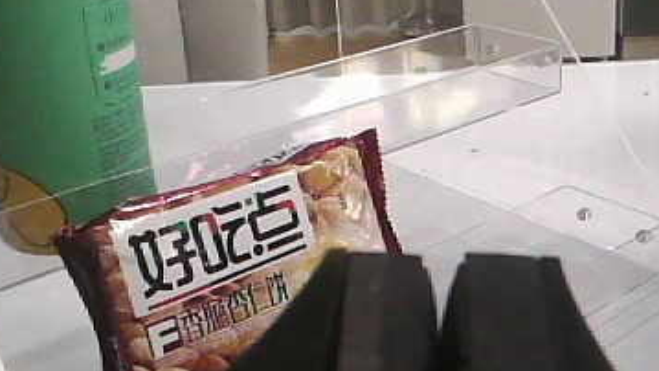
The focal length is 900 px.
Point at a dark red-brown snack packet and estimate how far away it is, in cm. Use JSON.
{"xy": [182, 274], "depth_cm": 34.9}
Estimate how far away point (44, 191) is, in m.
0.360
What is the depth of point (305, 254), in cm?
38.3
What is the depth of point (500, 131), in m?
0.773
